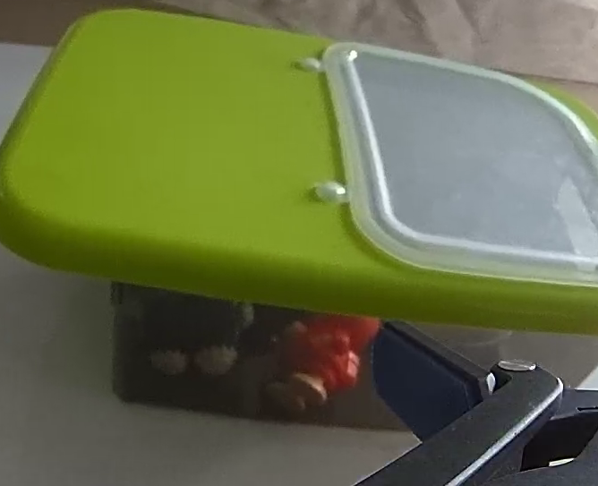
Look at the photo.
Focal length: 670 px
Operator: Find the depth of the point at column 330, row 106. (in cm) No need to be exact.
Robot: 39 cm
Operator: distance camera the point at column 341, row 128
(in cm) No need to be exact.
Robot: 37 cm
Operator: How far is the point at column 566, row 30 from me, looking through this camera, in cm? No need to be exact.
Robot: 112 cm
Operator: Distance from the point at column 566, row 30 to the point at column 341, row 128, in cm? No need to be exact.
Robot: 94 cm
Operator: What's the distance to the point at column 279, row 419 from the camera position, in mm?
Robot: 415 mm
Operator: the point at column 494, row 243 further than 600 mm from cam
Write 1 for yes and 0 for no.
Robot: 0
